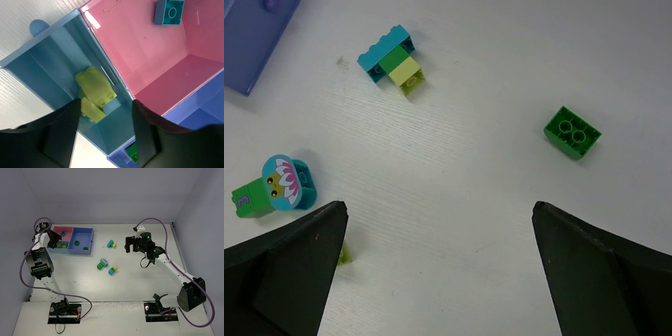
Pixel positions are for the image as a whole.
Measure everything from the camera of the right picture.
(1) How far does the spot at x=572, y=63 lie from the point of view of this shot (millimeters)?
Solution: Depth: 345 mm.
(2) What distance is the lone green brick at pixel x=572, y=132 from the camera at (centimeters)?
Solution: The camera is 32.0 cm from the lone green brick at pixel x=572, y=132.
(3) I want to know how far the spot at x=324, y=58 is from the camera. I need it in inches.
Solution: 14.8 in.
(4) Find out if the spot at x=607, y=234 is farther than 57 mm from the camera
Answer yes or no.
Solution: yes
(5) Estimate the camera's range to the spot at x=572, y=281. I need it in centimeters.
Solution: It's roughly 10.5 cm from the lens.
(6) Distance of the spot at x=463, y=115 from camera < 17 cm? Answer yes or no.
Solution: no
